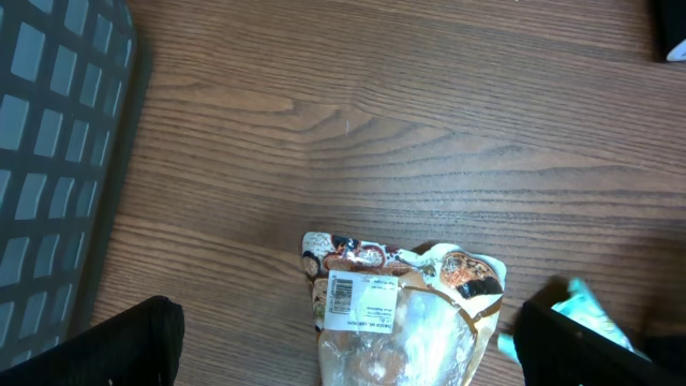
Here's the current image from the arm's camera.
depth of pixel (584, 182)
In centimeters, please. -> 26.9 centimeters
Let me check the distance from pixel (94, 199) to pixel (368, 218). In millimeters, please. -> 196 millimeters
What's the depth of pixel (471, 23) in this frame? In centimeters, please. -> 28.2 centimeters
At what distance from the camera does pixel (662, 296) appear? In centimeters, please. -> 26.1 centimeters
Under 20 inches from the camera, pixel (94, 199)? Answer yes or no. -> Yes
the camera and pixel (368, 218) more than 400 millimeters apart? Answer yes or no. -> No
